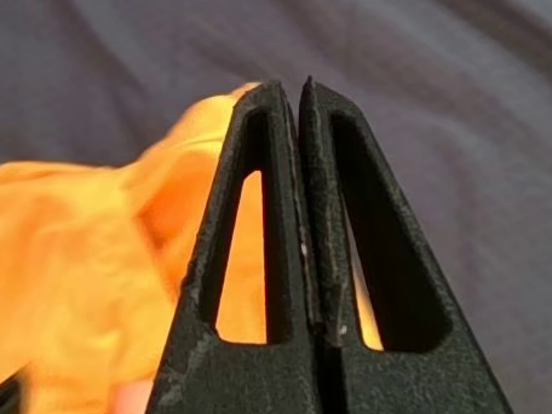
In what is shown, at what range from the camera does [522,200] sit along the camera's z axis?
352mm

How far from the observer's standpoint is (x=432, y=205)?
35.7cm

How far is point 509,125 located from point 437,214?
5.2 cm

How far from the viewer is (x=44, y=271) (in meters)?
0.347

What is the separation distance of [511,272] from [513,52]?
101 millimetres

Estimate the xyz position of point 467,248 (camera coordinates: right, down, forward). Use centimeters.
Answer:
(8.3, 1.7, 35.1)

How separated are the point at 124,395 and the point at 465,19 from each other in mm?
231

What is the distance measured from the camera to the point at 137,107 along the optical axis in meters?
0.387

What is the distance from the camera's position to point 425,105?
36.4 cm

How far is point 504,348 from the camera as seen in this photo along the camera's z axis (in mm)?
339

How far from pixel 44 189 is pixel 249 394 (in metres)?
0.295

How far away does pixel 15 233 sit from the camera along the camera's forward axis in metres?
0.353

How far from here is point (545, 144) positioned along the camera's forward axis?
354 millimetres

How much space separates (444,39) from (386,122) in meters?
0.049

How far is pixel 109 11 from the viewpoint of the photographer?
0.403 metres

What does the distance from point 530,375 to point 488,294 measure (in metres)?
0.036

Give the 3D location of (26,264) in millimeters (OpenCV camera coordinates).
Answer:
(-114, 26, 351)

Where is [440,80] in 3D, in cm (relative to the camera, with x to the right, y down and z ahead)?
(7.6, -6.0, 36.5)
